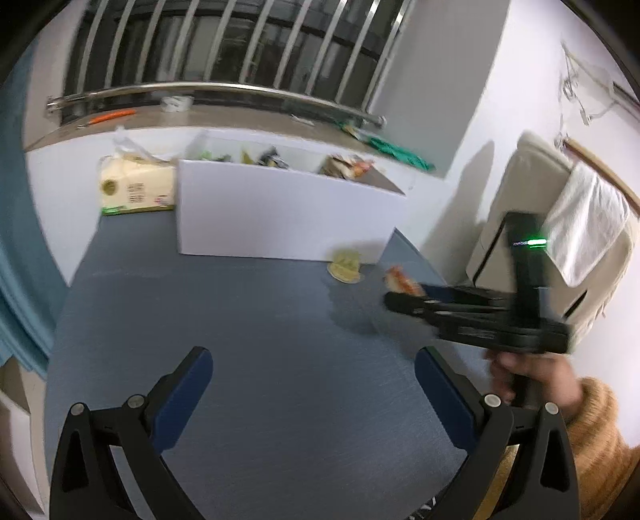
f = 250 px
Viewing this photo on a small screen that starts at the top and scrolls down, which of the yellow tissue pack or the jelly cup comes into view first? Return JSON. -> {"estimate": "the yellow tissue pack"}
Scanned at equal distance, which of the jelly cup or the white box at (279, 215) would fill more pixels of a time-of-flight sensor's image? Return JSON. -> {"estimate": "the white box"}
In the camera image, is it false that the jelly cup isn't on the yellow tissue pack's right? Return JSON. -> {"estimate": "yes"}
Would the claim that the white box at (279, 215) is smaller than the jelly cup be incorrect for the real objects? Return JSON. -> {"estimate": "yes"}
Is the yellow tissue pack neither left of the centre nor in the exact middle of the photo? Return JSON. -> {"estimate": "no"}
